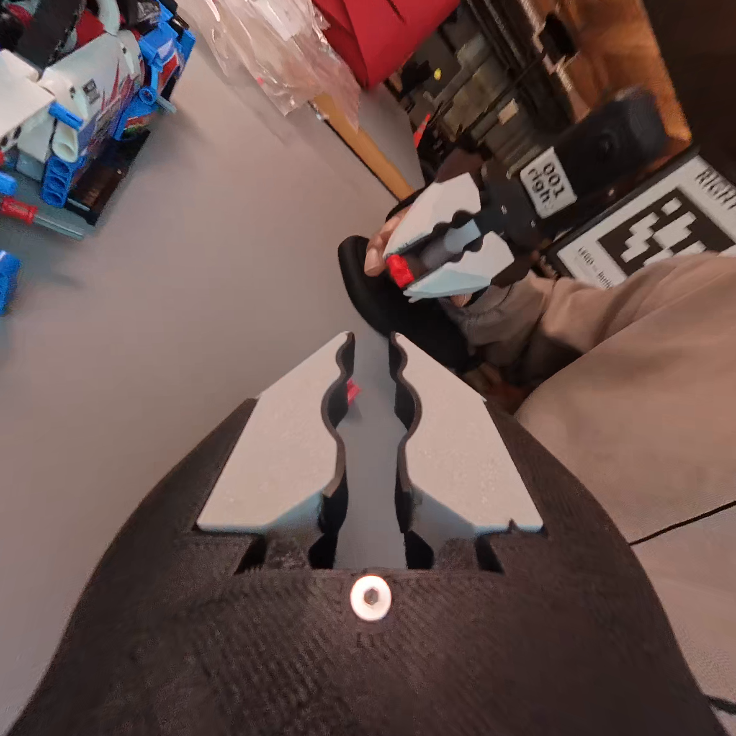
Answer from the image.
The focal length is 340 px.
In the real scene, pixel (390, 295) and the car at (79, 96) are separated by 9.0 in, point to point.
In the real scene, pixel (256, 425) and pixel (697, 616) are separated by 8.7 in, point to point.
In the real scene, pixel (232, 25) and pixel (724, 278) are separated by 19.9 in, point to point.
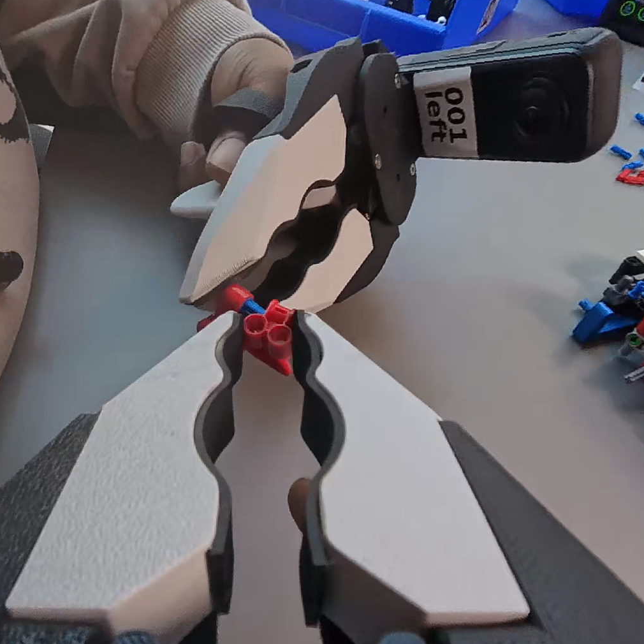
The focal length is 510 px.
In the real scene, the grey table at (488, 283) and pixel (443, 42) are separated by 8.7 in, point to point.
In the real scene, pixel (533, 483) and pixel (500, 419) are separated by 1.2 in, point to point.
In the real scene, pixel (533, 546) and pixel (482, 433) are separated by 6.5 in, point to point.
